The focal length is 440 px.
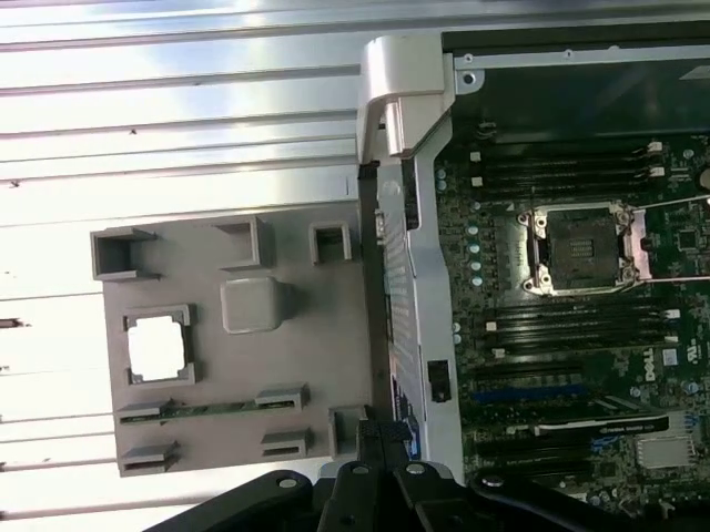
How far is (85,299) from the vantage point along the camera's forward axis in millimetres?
371

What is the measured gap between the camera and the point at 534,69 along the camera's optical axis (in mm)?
218

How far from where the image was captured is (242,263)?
331 mm

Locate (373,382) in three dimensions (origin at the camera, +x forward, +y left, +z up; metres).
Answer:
(0.364, -0.017, -0.091)

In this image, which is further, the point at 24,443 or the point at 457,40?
the point at 24,443

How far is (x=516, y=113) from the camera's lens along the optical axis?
29.5cm

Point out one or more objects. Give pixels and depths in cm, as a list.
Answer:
- open cpu socket (581, 249): 36.0 cm

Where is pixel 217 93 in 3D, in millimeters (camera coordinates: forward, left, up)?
(381, 118, 156)

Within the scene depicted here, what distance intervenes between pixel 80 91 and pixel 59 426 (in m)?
0.29

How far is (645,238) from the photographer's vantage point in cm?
35.7

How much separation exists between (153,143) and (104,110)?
52mm

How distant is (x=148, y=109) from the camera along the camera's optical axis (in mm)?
380

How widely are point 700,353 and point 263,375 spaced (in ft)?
1.20

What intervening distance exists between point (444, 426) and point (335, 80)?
30.5 centimetres

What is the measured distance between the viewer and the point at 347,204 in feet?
1.24

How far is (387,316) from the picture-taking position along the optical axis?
35.8 cm

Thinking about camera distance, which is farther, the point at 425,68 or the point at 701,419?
the point at 701,419

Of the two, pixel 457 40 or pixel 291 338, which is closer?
pixel 457 40
